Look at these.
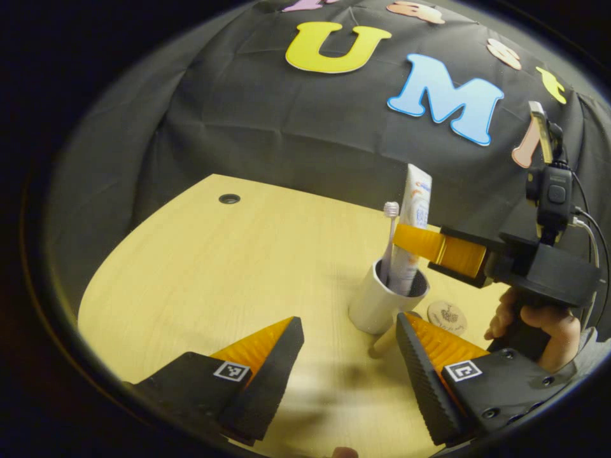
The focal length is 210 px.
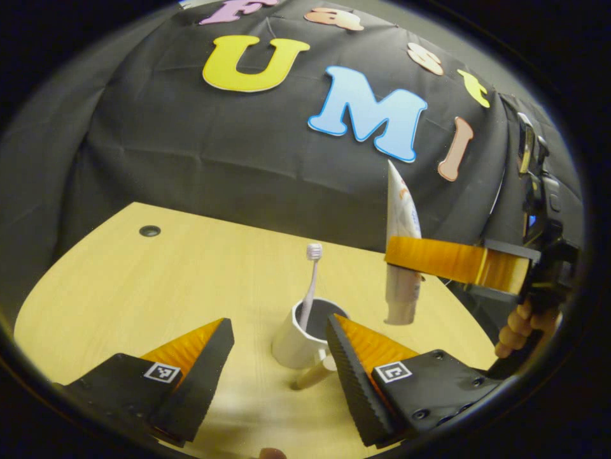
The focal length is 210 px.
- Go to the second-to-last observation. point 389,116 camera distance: 482 mm.
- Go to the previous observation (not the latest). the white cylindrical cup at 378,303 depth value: 213 mm.
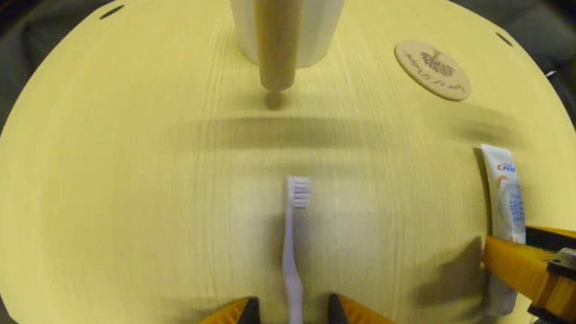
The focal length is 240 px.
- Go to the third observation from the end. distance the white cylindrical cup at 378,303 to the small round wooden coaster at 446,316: 200 mm.
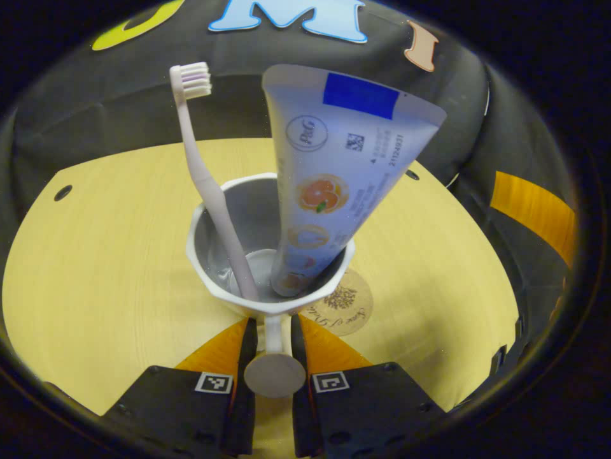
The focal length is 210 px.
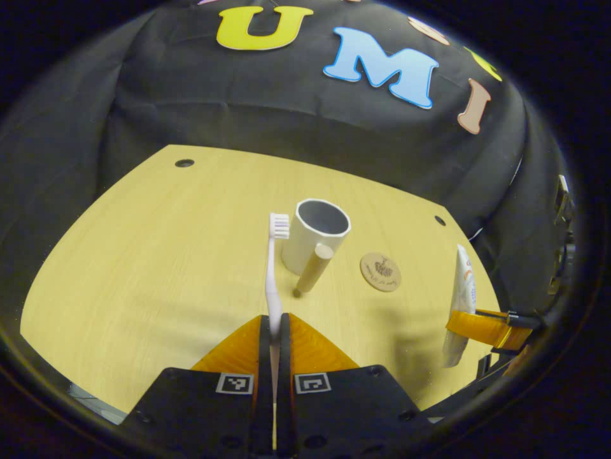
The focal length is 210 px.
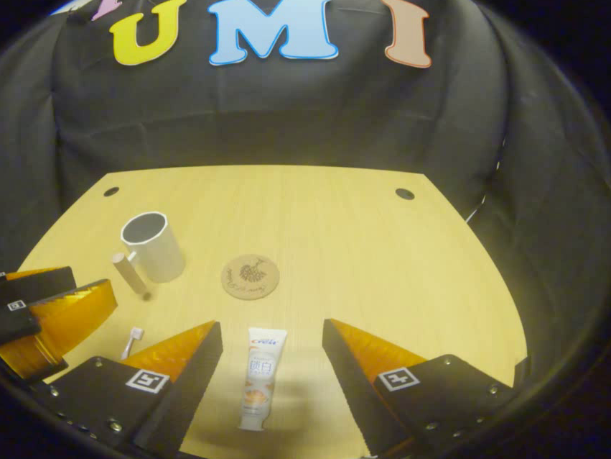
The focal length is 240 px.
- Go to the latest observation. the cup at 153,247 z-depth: 271 mm.
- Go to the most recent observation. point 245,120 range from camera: 578 mm.
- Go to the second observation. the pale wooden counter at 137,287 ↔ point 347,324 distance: 334 mm.
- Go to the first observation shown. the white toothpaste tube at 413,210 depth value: 191 mm.
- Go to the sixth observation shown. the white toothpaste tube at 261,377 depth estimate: 214 mm.
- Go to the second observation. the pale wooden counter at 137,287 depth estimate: 243 mm.
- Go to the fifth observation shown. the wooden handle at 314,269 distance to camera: 231 mm.
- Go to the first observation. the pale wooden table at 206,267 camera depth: 304 mm.
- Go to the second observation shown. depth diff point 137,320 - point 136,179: -288 mm.
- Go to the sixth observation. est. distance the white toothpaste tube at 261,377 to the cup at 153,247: 242 mm.
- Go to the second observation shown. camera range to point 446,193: 645 mm.
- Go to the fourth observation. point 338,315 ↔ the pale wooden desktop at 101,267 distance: 288 mm.
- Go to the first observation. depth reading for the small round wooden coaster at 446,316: 274 mm.
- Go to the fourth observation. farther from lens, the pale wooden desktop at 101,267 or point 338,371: The pale wooden desktop at 101,267.
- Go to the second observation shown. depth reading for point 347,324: 129 mm.
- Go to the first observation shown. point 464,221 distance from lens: 630 mm.
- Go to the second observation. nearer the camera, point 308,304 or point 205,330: Point 205,330.
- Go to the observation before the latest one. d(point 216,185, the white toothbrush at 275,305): 402 mm.
